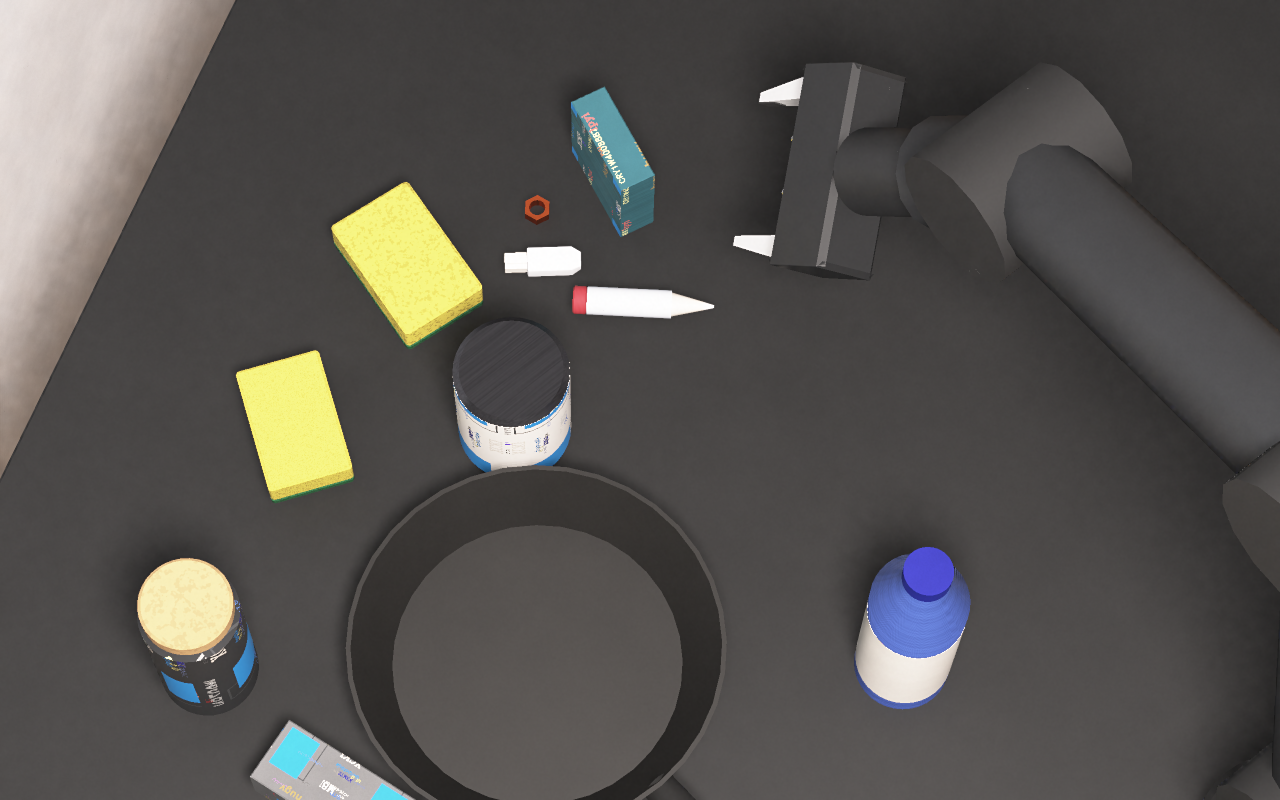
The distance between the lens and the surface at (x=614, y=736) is two hundred nineteen centimetres.
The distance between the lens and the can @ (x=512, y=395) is two hundred sixteen centimetres.
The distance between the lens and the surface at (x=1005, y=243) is one hundred ninety-five centimetres.
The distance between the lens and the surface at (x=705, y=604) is two hundred nineteen centimetres.
